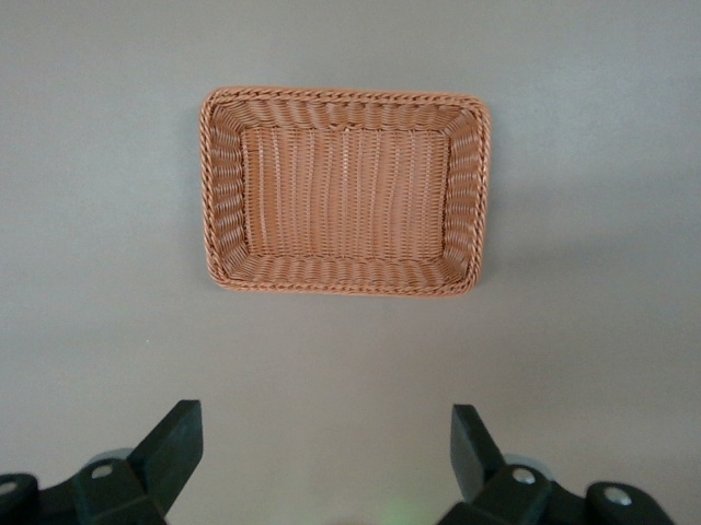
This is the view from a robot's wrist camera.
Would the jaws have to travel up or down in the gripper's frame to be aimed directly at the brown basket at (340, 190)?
up

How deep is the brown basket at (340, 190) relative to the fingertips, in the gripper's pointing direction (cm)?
42.4

